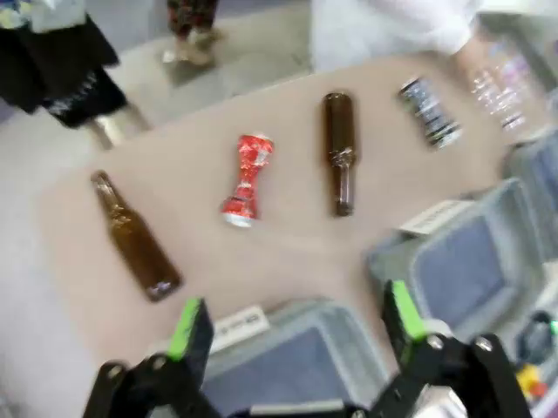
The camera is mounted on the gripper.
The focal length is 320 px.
Checking the spot at pixel (277,333) against the spot at pixel (97,170), the one with less depth is the spot at pixel (277,333).
Looking through the camera, the spot at pixel (347,279) is about 445 mm away.
Of the pair the spot at pixel (423,213) and the spot at pixel (90,148), the one farther out is the spot at pixel (90,148).
From where the picture was taken, the spot at pixel (271,394) is about 390 mm away.
The estimated depth of the spot at pixel (269,246) from the camera is 439 mm.
